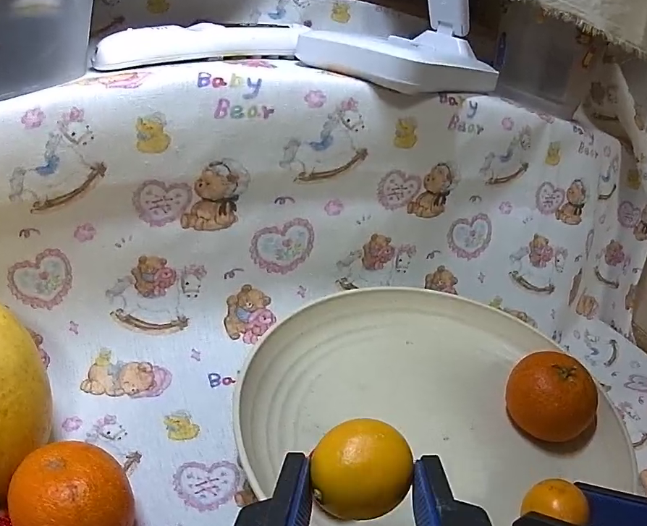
**Question:** What's the camera's distance to the yellow citrus @ x=362, y=468? Tell me briefly.
**Answer:** The yellow citrus @ x=362, y=468 sits about 4.1 inches away.

**Question:** Which of these is closer to the viewer: the surface at x=383, y=177 or the surface at x=594, y=202? Tell me briefly.
**Answer:** I'd say the surface at x=383, y=177.

**Question:** the depth at the surface at x=190, y=433? Tell me briefly.
**Answer:** The camera is 7.4 inches from the surface at x=190, y=433.

**Question:** Estimate the true distance between the yellow citrus @ x=362, y=468 and the surface at x=383, y=177. Tell me briefly.
**Answer:** I'd say 7.0 inches.

**Question:** What is the distance between the camera and the surface at x=559, y=380? Tell me briefly.
**Answer:** I'd say 7.4 inches.

**Question:** How far into the scene is the surface at x=77, y=359, counting from the camera? Tell me briefly.
**Answer:** Approximately 8.2 inches.

**Question:** Where along the depth axis is the surface at x=436, y=437, counting from the camera? Tell me briefly.
**Answer:** Looks like 7.7 inches.

